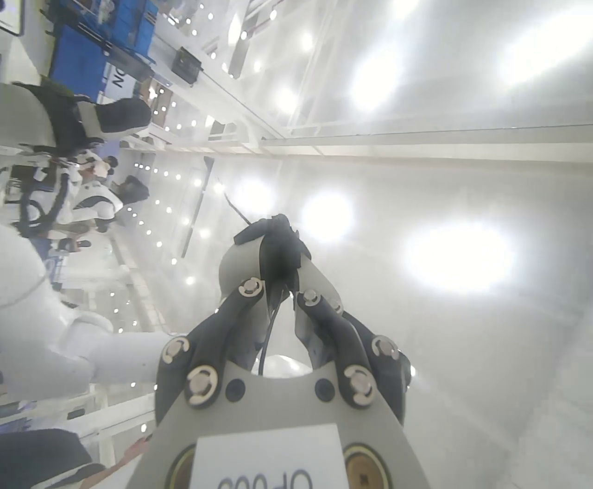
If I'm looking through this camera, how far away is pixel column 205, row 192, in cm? 687.8 cm
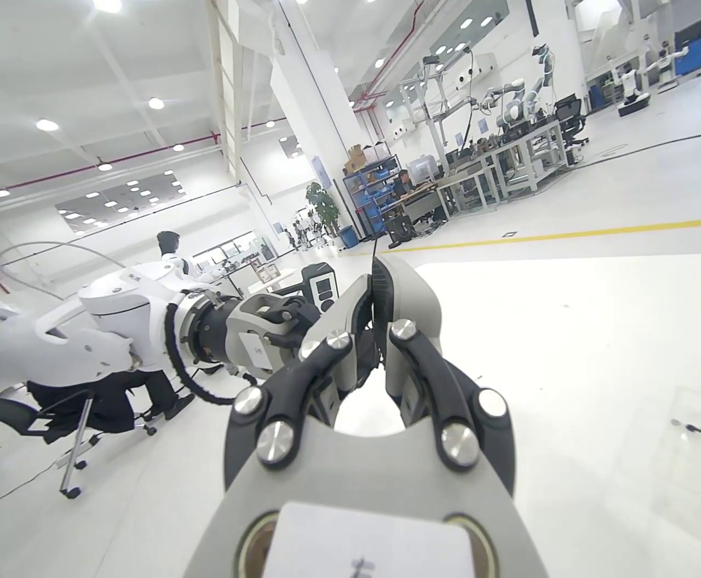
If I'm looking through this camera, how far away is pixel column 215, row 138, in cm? 696.9 cm
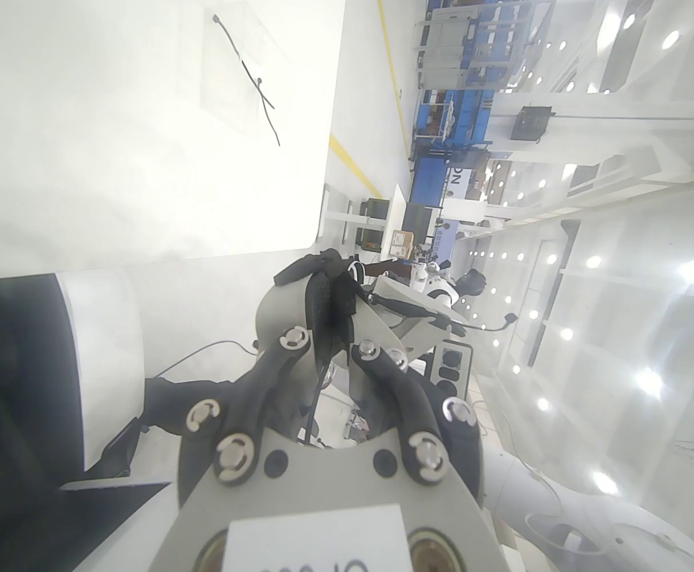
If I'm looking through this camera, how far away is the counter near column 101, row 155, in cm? 18.8 cm
